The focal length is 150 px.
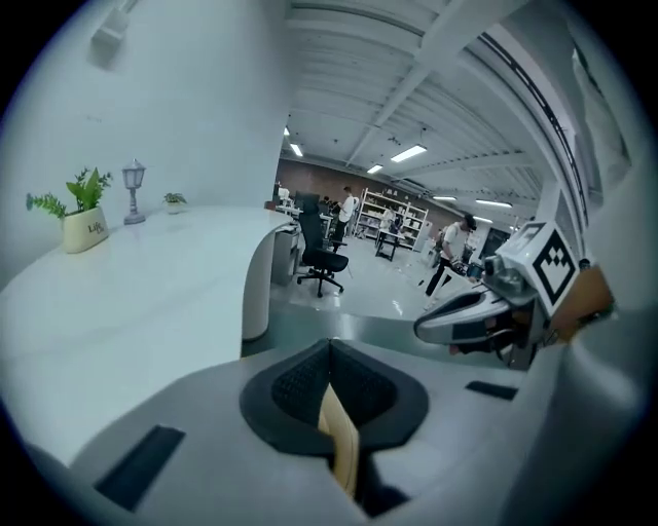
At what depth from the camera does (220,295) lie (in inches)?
6.82

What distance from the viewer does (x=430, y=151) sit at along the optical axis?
103.07 inches

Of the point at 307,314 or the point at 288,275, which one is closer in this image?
the point at 307,314

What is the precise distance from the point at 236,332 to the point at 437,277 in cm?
304.2

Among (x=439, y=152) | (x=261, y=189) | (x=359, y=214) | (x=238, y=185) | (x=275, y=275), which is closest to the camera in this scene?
(x=238, y=185)

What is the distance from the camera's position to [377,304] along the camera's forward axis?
2.13 metres

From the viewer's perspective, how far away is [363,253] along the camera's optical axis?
167.69 inches

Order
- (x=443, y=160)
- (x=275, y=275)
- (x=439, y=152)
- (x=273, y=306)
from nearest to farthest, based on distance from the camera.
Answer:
(x=273, y=306) < (x=275, y=275) < (x=439, y=152) < (x=443, y=160)

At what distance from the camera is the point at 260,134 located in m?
1.06

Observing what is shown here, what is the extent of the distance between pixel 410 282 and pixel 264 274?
127.38 inches

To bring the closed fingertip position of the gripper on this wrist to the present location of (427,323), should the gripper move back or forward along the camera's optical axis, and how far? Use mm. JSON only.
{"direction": "forward", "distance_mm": 41}

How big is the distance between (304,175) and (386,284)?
4.60 m

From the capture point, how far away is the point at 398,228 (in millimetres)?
3972

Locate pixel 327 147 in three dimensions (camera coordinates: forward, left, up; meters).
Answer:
(4.153, -0.006, 3.562)

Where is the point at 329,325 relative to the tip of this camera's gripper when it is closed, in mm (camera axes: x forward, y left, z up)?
(1118, -10, -468)

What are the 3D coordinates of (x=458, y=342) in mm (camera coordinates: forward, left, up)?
(122, -136, -84)

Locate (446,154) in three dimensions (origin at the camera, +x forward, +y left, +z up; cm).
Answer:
(244.1, -257.1, 232.6)

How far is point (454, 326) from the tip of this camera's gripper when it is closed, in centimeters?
12.5

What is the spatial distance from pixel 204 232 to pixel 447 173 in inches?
211.05

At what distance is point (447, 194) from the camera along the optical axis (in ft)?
15.08

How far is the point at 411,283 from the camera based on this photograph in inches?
122.55

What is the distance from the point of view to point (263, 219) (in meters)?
0.60

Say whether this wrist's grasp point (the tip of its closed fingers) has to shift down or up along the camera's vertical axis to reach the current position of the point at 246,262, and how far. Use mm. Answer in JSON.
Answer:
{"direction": "up", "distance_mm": 53}

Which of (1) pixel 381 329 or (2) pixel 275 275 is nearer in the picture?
(1) pixel 381 329

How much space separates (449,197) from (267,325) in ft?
22.05

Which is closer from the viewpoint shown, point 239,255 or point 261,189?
point 239,255

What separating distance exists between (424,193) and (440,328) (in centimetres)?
656.6
